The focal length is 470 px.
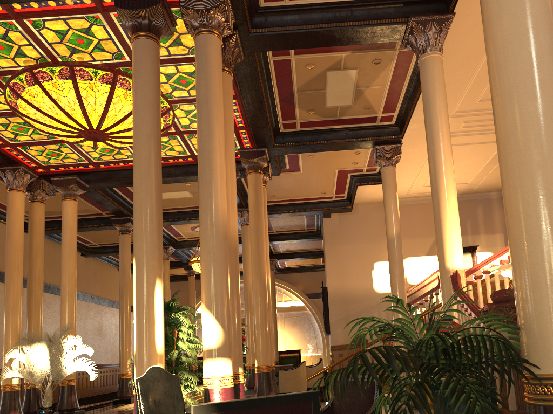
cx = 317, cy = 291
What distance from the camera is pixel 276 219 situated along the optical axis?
17.6 meters

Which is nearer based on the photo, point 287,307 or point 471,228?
point 471,228

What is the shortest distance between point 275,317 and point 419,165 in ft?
37.8

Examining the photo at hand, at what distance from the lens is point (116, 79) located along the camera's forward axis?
8077mm

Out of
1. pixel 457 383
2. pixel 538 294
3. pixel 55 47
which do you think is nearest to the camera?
pixel 457 383

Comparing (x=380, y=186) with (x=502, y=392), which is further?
(x=380, y=186)

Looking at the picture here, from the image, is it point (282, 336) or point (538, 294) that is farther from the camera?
point (282, 336)

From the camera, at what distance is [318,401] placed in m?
2.33

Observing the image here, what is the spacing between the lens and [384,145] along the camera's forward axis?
36.4 ft

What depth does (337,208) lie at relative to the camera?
52.3 ft

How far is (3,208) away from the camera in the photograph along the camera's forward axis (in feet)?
47.3

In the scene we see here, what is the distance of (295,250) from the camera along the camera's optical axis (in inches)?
902

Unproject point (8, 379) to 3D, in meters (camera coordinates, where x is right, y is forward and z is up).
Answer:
(-6.65, 10.27, -1.94)

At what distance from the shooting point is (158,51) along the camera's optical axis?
624 centimetres

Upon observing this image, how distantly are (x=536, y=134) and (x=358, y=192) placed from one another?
1355cm

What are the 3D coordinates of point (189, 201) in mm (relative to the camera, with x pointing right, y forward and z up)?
(-3991, 15002, 2837)

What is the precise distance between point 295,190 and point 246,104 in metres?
5.75

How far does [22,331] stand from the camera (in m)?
15.5

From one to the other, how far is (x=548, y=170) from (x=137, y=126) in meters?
5.24

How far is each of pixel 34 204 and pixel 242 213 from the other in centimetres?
577

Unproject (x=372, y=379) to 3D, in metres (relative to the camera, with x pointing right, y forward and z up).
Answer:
(0.30, 2.31, -0.44)

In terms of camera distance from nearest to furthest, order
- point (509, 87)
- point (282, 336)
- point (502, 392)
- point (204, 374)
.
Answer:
point (509, 87), point (502, 392), point (204, 374), point (282, 336)

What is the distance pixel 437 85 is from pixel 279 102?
12.3 ft
